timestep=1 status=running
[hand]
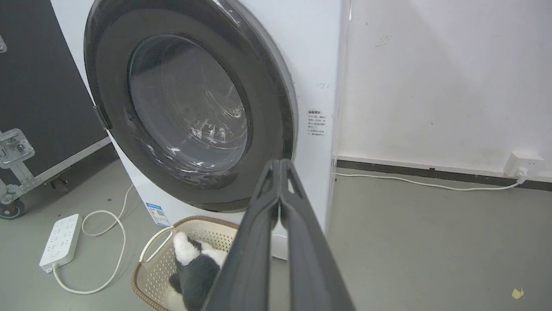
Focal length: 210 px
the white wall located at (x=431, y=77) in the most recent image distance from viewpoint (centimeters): 73
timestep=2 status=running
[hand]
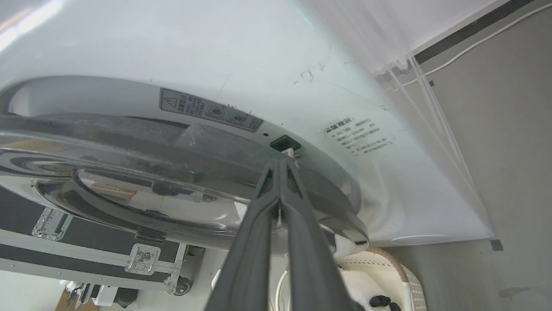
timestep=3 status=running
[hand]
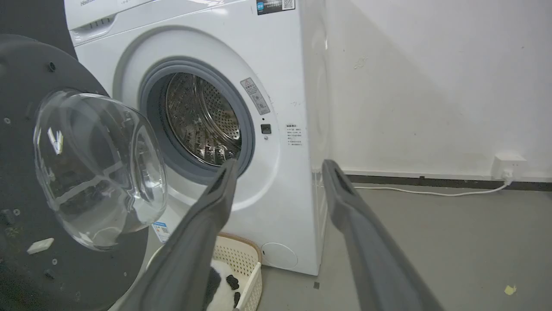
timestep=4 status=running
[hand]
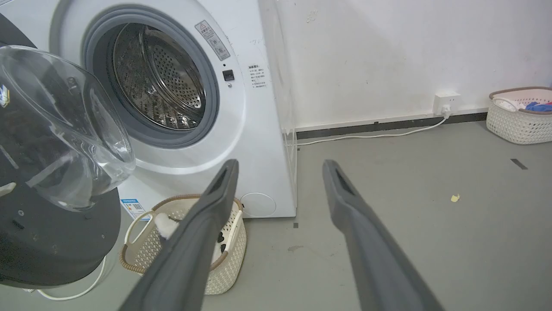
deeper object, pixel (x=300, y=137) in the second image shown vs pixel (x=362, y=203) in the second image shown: pixel (x=362, y=203) in the second image shown
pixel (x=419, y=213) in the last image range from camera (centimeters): 64
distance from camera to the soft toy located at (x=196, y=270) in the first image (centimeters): 52
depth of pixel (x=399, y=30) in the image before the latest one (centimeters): 73
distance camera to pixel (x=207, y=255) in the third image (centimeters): 7
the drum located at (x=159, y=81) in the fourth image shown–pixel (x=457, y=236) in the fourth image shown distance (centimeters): 106
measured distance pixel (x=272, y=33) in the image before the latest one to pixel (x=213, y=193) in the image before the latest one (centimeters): 36
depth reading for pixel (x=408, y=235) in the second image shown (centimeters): 37
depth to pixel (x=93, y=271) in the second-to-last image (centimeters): 32
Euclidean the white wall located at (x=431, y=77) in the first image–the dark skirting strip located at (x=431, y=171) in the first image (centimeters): 40
